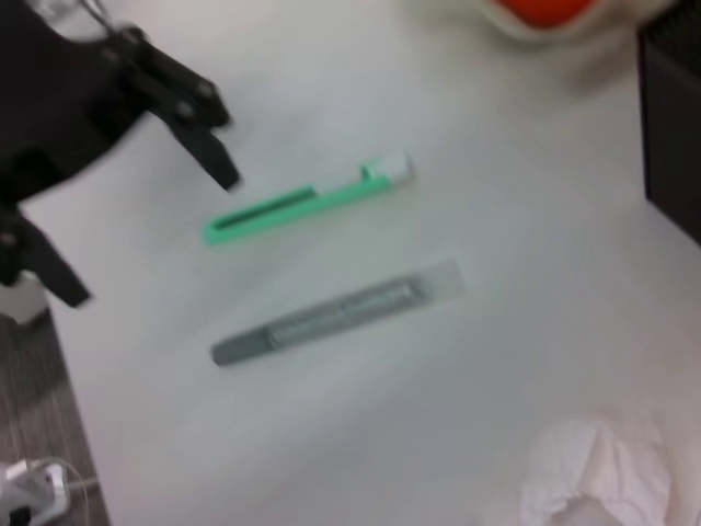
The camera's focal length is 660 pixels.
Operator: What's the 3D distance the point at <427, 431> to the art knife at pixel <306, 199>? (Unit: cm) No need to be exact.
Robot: About 14 cm.
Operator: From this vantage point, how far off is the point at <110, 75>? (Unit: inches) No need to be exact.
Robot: About 9 in.
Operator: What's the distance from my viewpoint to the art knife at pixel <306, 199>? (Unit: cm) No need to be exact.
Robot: About 36 cm.
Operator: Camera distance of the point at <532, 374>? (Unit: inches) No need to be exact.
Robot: About 11 in.
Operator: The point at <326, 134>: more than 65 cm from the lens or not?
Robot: No.
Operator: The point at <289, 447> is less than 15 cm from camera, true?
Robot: No.
